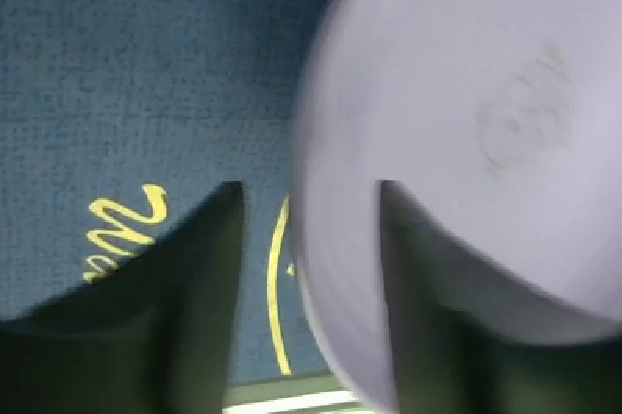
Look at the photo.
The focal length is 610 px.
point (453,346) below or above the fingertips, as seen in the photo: below
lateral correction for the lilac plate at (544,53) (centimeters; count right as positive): +7.6
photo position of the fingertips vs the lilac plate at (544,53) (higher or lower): lower
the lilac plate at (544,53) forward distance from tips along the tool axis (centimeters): 6.2
